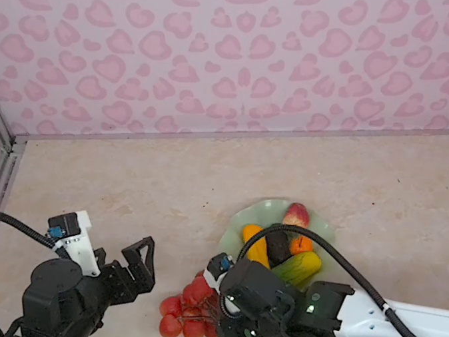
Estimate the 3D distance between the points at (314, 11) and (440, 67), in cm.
33.6
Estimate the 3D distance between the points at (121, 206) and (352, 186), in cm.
52.4
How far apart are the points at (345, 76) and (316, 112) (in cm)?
12.0
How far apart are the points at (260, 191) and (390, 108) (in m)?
0.392
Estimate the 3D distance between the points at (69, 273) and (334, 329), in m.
0.308
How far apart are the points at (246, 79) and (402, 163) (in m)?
0.423
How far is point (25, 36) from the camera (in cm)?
105.6
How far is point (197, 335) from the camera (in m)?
0.828
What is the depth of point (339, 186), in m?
1.148
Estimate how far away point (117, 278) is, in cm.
66.1
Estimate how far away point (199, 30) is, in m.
1.055
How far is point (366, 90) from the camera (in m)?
1.174
